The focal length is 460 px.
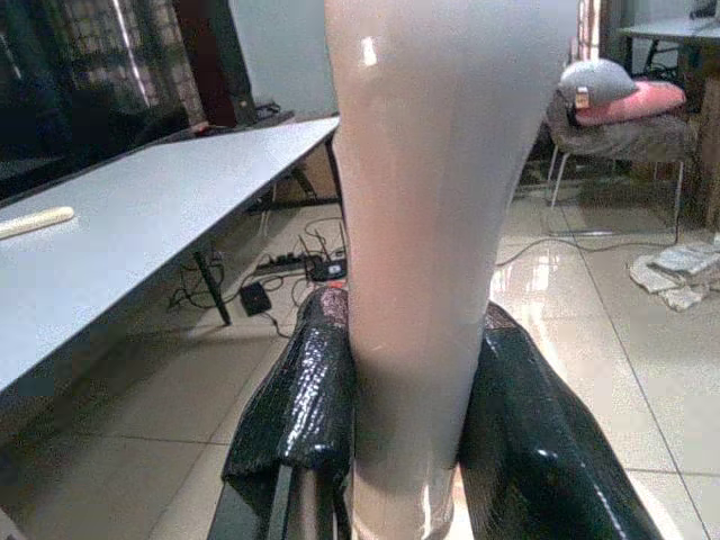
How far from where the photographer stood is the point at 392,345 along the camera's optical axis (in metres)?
0.06

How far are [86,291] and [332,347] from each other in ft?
1.76

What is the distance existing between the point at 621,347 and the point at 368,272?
1283 mm

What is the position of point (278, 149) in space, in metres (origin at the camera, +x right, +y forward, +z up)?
(-0.186, 0.990, 0.262)

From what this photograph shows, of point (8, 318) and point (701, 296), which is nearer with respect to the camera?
point (8, 318)

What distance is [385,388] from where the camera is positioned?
0.07 metres

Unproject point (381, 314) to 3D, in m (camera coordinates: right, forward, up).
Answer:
(0.002, 0.063, -0.006)

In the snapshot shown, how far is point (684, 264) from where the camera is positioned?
1288 mm

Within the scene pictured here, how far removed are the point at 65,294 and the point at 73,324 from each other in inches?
3.61

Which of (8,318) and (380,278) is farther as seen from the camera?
(8,318)

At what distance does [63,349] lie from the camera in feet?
1.38

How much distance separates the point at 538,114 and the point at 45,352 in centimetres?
47.4

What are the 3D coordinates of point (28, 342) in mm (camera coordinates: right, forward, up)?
(-318, 431, -69)

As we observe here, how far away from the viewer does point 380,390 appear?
69mm

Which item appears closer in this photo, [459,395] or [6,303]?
[459,395]

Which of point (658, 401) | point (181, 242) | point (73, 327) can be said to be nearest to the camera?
point (73, 327)

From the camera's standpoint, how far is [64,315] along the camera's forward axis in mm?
467

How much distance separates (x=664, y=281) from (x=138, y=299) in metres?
1.39

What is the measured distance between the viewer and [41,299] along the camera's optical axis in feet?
1.68

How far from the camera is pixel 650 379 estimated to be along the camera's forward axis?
41.00 inches

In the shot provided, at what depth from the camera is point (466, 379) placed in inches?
2.78

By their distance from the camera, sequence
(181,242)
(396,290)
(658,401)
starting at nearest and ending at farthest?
(396,290)
(181,242)
(658,401)

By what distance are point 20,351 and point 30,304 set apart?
0.11 m
